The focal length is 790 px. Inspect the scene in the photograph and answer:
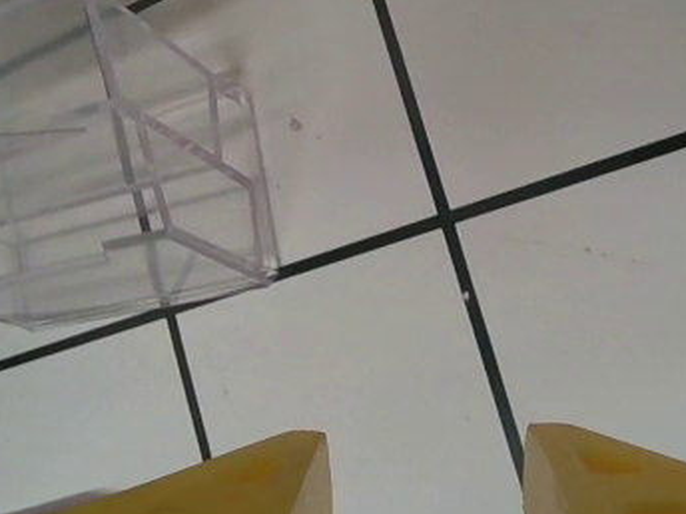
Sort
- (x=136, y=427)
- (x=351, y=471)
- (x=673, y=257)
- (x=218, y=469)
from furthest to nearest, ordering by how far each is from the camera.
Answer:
(x=136, y=427) > (x=351, y=471) > (x=673, y=257) > (x=218, y=469)

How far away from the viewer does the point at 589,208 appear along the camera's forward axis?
203mm

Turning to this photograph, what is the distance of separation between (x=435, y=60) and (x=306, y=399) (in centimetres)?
10.8

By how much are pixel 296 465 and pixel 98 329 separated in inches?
8.28

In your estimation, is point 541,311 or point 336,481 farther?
point 336,481

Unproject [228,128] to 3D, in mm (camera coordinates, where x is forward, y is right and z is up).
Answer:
(250, -36, 41)

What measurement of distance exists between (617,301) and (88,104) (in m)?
0.173

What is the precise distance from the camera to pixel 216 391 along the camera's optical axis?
0.846 feet

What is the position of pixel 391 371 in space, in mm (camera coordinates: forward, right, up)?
(231, 14, -33)

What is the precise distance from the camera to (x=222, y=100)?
250 mm

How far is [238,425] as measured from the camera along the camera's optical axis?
255mm

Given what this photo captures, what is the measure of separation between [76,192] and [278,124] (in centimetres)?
7.9

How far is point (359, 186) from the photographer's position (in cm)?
23.1

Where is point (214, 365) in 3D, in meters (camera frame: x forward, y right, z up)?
(0.258, -0.040, -0.034)

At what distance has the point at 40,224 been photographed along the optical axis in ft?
0.932

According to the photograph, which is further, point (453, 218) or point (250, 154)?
point (250, 154)

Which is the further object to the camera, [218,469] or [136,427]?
[136,427]

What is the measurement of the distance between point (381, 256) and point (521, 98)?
60 millimetres

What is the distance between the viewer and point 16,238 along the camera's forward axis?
0.290m

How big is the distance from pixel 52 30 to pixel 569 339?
0.204 meters

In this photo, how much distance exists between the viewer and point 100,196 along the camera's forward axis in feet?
0.887

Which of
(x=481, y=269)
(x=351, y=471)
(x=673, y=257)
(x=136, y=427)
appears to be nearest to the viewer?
(x=673, y=257)

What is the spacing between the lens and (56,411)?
28.8 centimetres
